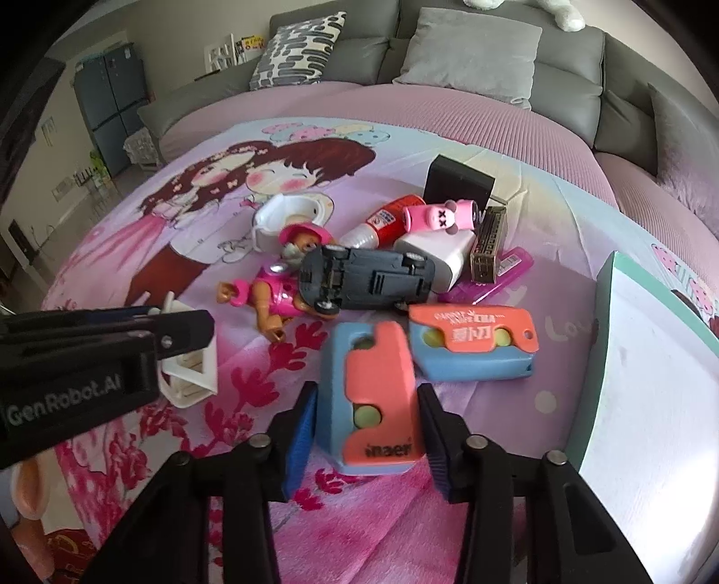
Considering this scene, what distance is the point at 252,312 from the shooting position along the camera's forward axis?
16.5cm

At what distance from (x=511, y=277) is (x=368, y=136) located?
27.6cm

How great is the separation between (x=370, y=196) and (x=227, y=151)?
0.273m

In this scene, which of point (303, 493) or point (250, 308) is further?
point (250, 308)

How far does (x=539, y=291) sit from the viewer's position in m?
0.163

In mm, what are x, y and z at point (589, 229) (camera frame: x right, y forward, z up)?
(224, 196, 87)

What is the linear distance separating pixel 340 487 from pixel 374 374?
55 millimetres

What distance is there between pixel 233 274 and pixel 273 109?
2.235 ft

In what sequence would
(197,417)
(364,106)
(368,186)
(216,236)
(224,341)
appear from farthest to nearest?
(364,106), (368,186), (216,236), (224,341), (197,417)

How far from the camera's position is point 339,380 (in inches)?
4.36

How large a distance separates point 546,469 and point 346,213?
0.214m

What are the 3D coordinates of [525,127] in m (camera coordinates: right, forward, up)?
(0.328, 0.392, 0.386)

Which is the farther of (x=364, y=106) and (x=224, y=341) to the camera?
(x=364, y=106)

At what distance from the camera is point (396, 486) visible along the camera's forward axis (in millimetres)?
107

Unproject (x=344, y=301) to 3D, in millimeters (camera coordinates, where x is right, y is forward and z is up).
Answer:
(-11, 146, 8)

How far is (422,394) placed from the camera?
10.6 centimetres

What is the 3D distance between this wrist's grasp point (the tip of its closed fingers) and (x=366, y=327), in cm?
3.1

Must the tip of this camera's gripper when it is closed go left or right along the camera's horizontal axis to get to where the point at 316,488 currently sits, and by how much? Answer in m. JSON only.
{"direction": "left", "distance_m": 0.023}

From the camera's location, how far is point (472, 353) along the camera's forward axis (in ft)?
0.415

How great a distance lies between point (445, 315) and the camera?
0.136m

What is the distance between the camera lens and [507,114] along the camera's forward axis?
430 millimetres

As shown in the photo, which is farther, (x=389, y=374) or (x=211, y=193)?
(x=211, y=193)

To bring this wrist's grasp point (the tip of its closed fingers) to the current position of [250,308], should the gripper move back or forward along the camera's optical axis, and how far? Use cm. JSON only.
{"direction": "forward", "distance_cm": 3.8}

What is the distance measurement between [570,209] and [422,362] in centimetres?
24.9

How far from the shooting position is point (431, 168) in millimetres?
185

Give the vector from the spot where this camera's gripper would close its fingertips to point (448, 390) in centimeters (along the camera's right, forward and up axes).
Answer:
(4.1, 0.4, -0.1)

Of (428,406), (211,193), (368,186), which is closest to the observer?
(428,406)
